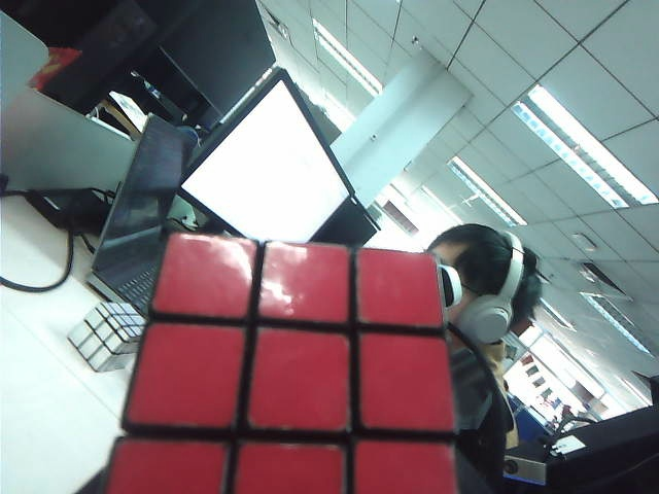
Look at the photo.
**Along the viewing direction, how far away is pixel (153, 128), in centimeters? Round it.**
Its depth is about 70 cm.

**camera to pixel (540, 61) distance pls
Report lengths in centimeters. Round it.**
Roughly 306 cm from the viewpoint.

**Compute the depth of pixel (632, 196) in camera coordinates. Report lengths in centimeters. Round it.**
Looks like 339 cm.

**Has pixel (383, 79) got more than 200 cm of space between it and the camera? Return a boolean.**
True

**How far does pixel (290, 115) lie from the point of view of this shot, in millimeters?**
Its depth is about 1158 mm.

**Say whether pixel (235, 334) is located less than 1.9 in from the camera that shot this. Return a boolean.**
False

